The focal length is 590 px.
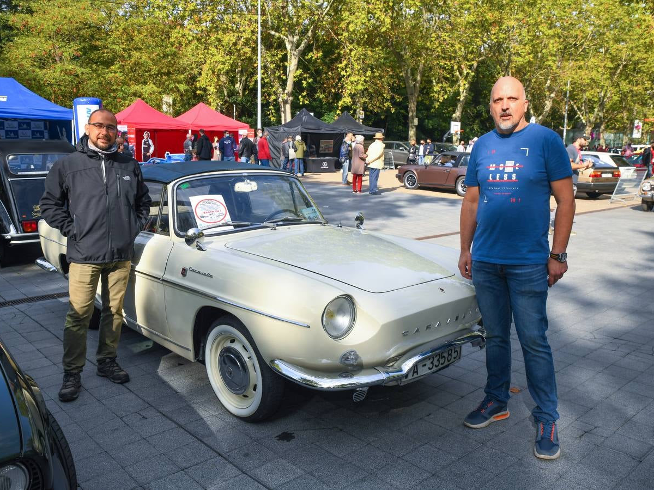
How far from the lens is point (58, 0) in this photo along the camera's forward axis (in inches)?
1121

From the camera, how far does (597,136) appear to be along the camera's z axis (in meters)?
57.8

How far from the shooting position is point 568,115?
210ft

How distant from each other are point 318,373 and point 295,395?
2.78 ft

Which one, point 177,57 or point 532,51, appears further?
point 532,51

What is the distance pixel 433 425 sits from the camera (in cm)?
375

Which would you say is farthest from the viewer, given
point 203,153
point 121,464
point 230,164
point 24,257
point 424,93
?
point 424,93

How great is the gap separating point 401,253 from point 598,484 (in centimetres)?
191

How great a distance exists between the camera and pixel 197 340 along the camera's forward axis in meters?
4.08

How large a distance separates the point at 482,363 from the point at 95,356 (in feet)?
10.6

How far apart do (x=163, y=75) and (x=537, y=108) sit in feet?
116

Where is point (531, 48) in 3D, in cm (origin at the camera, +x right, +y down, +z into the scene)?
(1296, -1248, 3724)

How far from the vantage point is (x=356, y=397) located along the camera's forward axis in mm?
3326

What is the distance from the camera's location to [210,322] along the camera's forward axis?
4.02m

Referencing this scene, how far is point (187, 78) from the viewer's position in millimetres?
35734

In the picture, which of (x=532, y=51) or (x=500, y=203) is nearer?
(x=500, y=203)

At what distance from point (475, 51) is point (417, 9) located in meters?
5.01

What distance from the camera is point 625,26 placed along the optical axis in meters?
39.4

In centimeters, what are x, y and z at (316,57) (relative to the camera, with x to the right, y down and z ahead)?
(-63, -1111, 3478)

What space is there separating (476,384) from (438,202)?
12.9 m

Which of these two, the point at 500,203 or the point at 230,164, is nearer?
the point at 500,203

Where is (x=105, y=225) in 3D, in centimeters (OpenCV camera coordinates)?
(-152, -13, 402)

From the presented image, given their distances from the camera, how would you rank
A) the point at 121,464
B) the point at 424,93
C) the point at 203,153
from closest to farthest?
the point at 121,464
the point at 203,153
the point at 424,93
